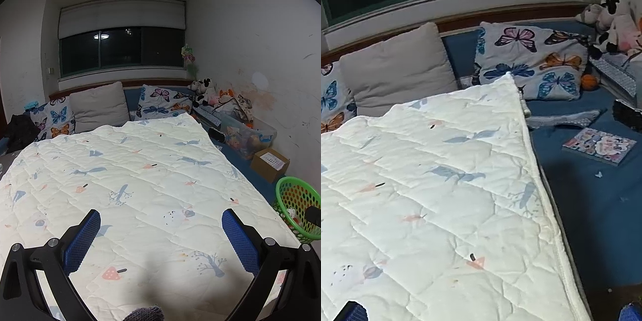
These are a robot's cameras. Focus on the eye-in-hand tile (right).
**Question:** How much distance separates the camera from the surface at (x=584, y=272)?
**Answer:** Approximately 23.5 in.

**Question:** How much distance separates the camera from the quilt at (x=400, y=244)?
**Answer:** Approximately 12.7 in.

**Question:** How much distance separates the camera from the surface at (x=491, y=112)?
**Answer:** Approximately 22.5 in.

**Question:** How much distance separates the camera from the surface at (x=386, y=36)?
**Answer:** Approximately 81.8 in.

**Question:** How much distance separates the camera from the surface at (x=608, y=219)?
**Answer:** Approximately 28.1 in.

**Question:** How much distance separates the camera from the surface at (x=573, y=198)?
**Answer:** Approximately 31.8 in.

